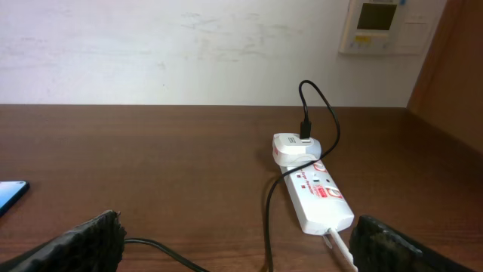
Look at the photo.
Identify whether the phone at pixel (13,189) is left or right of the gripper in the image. Left, as far as I can tell.
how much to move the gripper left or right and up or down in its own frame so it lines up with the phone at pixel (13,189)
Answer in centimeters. It's 30.2 cm to the left and 12.9 cm down in the gripper's frame.
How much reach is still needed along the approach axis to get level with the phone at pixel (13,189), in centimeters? Roughly 19.1 cm ahead of the tips.
